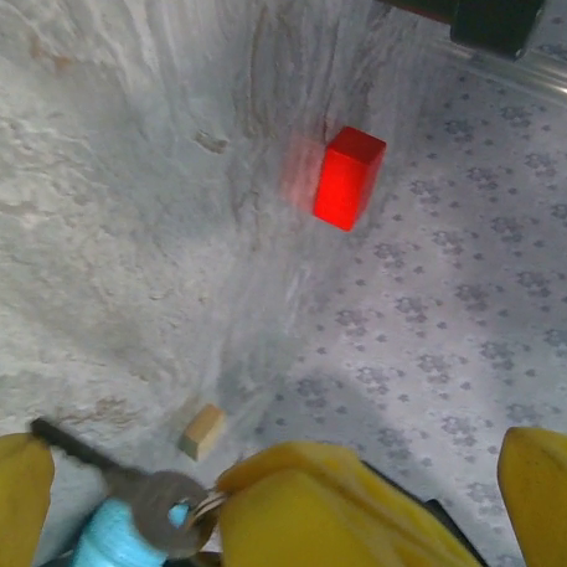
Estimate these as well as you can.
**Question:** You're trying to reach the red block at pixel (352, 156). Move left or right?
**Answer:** Right, that's it.

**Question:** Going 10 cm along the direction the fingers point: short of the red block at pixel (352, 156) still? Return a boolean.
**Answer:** true

